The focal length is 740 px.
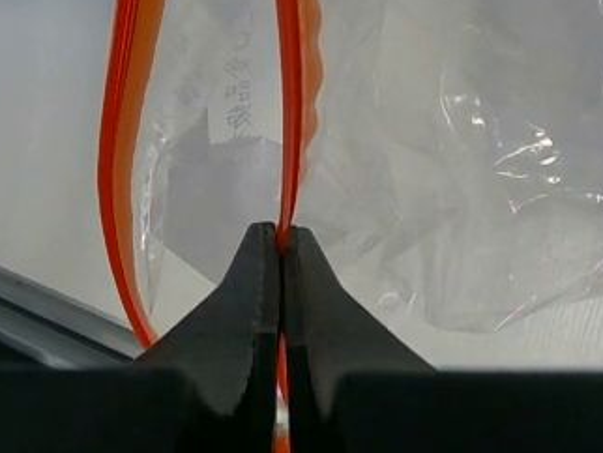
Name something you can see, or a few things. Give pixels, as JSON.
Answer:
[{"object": "clear bag", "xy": [527, 64]}]

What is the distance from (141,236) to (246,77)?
11.1 centimetres

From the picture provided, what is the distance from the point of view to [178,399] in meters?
0.040

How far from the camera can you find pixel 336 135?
0.343 m

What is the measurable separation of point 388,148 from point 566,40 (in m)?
0.090

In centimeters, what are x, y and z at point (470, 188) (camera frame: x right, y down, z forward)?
(7.6, -1.8, 32.9)

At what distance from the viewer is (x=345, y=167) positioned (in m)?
0.345

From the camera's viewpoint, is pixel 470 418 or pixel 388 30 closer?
pixel 470 418

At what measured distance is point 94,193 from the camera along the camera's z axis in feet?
1.369

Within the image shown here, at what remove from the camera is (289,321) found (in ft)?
0.322

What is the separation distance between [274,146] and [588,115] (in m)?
0.142

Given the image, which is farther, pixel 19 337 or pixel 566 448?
pixel 19 337

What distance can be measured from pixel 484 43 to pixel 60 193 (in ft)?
0.840

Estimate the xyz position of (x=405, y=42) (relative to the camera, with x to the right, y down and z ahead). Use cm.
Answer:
(4.6, -8.3, 32.2)

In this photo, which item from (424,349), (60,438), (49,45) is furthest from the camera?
(49,45)

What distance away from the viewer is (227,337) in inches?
3.55

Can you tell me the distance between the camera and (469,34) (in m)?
0.310

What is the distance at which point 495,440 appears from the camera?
3.4 centimetres
